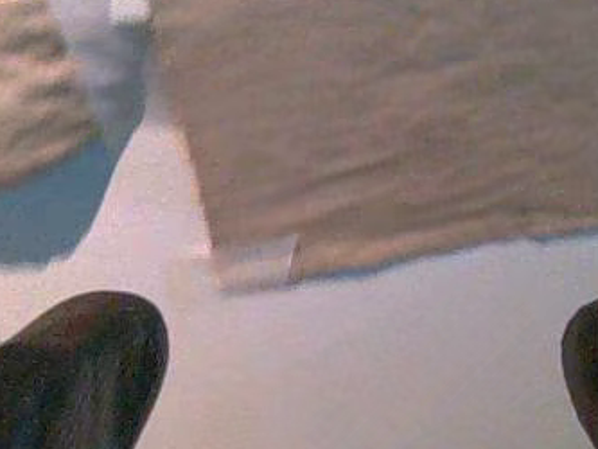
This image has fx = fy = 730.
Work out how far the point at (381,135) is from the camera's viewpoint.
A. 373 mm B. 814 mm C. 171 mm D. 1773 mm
A. 373 mm
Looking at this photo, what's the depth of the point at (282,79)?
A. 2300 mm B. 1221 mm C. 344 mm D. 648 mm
C. 344 mm
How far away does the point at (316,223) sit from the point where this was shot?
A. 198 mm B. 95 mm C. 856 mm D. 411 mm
D. 411 mm
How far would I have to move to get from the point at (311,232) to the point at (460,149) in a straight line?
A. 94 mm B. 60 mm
A. 94 mm
